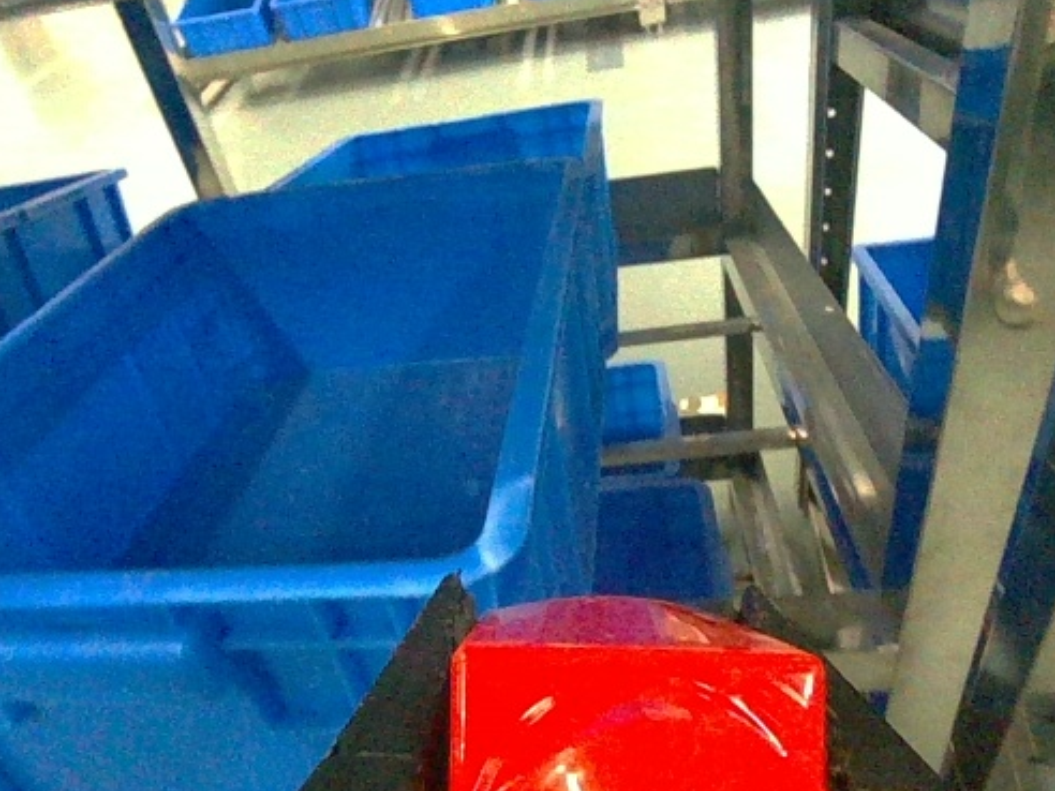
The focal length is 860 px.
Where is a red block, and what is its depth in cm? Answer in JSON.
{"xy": [637, 757], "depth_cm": 6.5}
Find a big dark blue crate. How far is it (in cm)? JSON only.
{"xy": [211, 481], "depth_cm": 63.4}
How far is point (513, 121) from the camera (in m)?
1.049
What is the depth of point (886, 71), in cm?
75.0
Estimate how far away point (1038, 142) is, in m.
0.261
